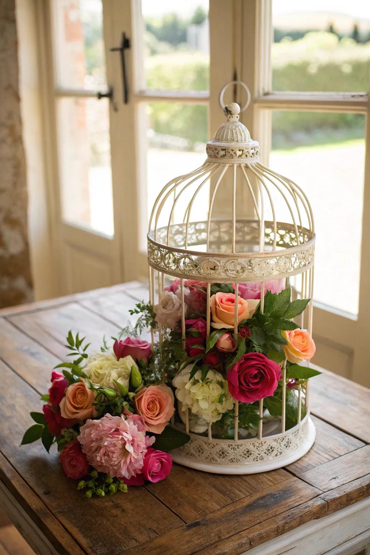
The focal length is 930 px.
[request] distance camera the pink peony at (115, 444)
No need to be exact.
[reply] ~1.2 metres
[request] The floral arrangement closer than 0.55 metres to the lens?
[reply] no
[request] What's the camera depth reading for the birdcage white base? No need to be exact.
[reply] ~1.3 metres
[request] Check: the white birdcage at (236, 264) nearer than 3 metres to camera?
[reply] yes
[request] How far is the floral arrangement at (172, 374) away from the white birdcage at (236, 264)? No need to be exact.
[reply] ~0.2 metres
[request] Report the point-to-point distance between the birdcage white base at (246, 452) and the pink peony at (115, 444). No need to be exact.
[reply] ~0.2 metres
